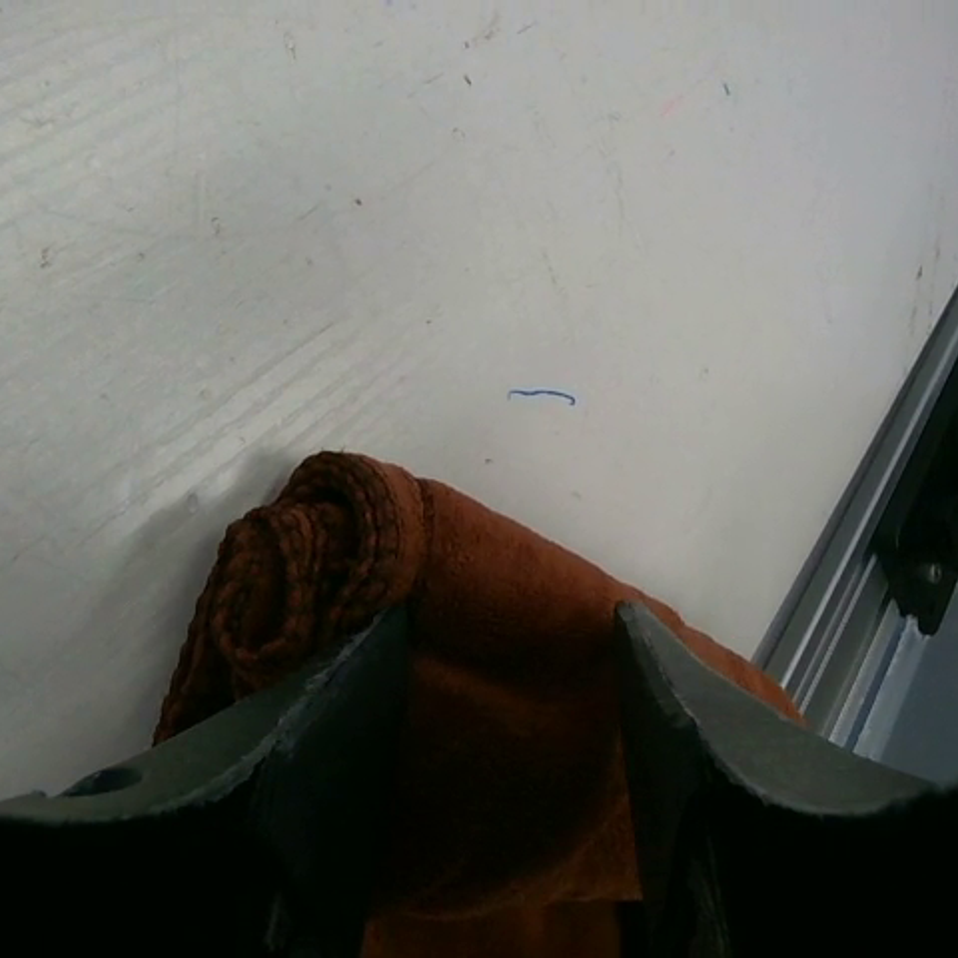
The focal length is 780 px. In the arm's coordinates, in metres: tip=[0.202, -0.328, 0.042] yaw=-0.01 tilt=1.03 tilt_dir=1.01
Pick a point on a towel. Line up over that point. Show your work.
Towel: pixel (513, 849)
Spot straight below the gripper: (508, 613)
Error right in the image ≈ -0.005 m
Error up in the image ≈ -0.041 m
Image right, in the arm's axes = (cos(yaw), sin(yaw)) = (cos(-0.01), sin(-0.01)) = (1.000, -0.010)
Image up, in the arm's axes = (-sin(yaw), cos(yaw)) = (0.010, 1.000)
Move = error right × image right + error up × image up = -0.005 × (1.000, -0.010) + (-0.041) × (0.010, 1.000) = (-0.005, -0.041) m
Target = tip + move = (0.202, -0.328) + (-0.005, -0.041) = (0.197, -0.369) m
Length of the move = √((-0.005)² + (-0.041)²) = 0.041 m
Lined up already (within 0.02 m)? 0.041 ≥ 0.02, so no
